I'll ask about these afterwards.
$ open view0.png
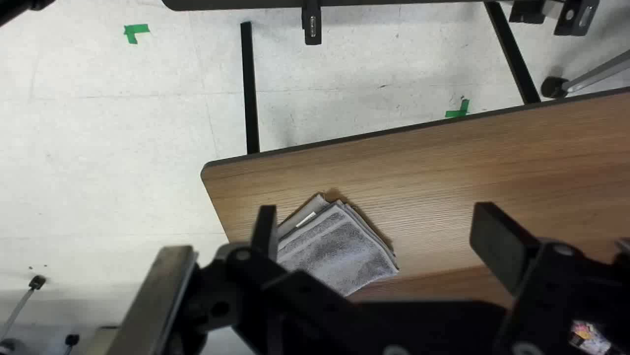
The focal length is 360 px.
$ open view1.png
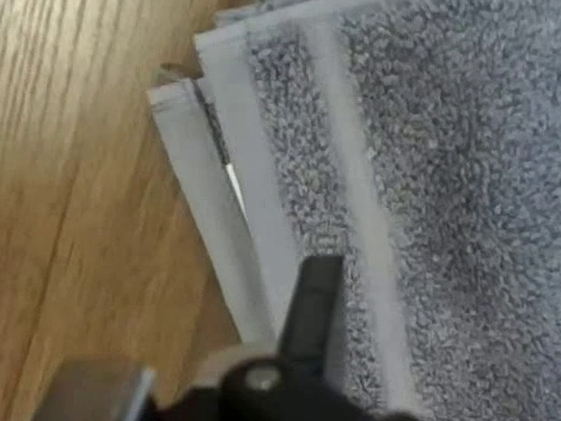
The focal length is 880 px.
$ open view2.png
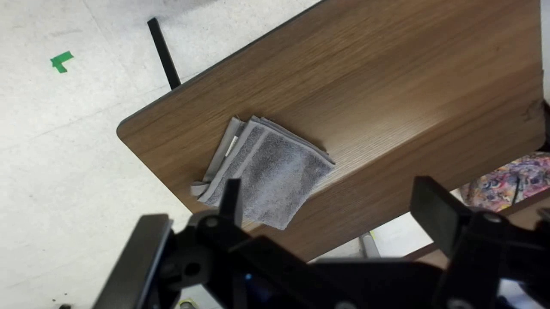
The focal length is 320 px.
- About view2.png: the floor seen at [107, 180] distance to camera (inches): 51.0
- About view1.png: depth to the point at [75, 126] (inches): 10.7
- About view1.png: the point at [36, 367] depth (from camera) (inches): 11.6
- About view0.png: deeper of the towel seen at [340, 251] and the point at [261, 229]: towel seen at [340, 251]
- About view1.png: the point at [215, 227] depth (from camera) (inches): 10.7
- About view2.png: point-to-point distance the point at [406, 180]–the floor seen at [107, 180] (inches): 46.2
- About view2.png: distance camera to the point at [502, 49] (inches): 19.0
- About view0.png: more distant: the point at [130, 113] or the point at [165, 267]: point at [130, 113]
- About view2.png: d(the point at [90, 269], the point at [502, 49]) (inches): 70.5
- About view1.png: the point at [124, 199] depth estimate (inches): 10.9
